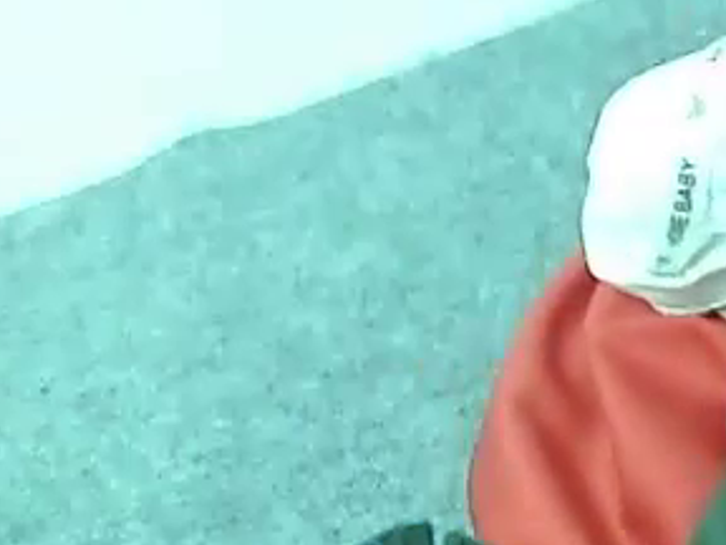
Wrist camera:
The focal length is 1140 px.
What distance separates pixel (684, 41) from the camera?

439 millimeters

What distance separates pixel (119, 301) from the camera?

445 millimeters

What distance separates pixel (182, 238) from the camera?

461 millimeters

What distance separates pixel (326, 39) from the camera?

504 millimeters

What distance separates pixel (235, 490) from the camera?

349 millimeters

What distance separates pixel (351, 13) from the camera?

498 millimeters

What is the depth value of pixel (528, 296)?

365 millimeters

Kindly provide the distance between pixel (235, 490) and pixel (182, 238).

141 millimeters

